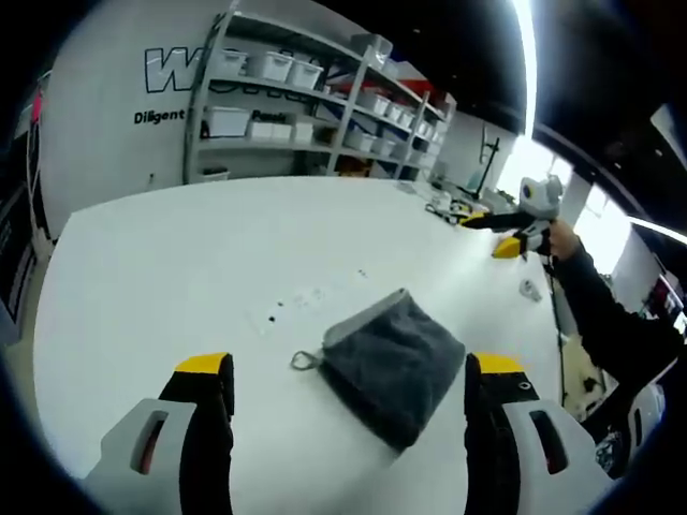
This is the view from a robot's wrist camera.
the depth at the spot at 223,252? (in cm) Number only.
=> 40.2
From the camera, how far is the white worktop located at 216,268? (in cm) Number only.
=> 36.1
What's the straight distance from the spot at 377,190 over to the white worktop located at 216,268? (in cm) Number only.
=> 90.6
